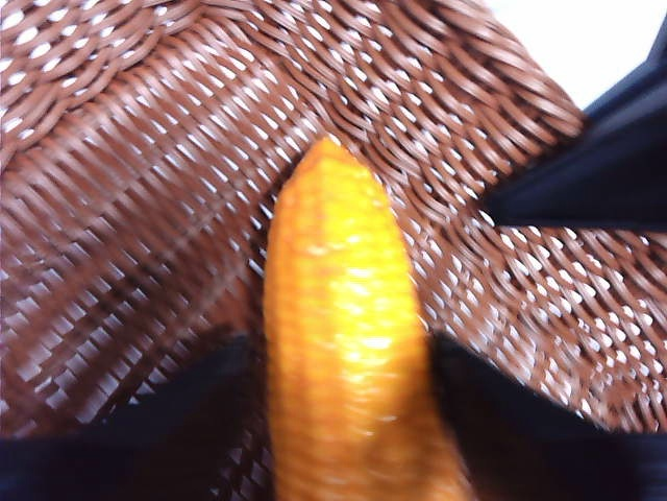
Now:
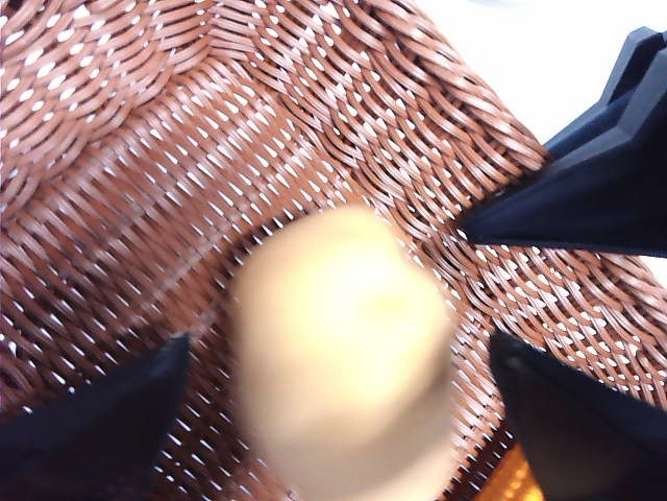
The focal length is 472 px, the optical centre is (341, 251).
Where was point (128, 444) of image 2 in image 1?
on the gripper
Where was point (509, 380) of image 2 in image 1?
on the gripper
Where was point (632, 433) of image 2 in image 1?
on the gripper
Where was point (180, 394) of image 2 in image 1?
on the gripper
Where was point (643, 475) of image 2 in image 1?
on the gripper
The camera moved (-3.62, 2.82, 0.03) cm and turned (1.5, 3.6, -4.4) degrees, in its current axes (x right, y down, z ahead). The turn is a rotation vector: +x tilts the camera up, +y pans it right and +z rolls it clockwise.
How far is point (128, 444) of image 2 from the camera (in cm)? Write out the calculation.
In image 1: it moves with the camera, so can't triangulate
Estimated depth ≈ 9.9 cm
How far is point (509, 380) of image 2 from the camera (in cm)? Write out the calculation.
In image 1: it moves with the camera, so can't triangulate
Estimated depth ≈ 12.0 cm
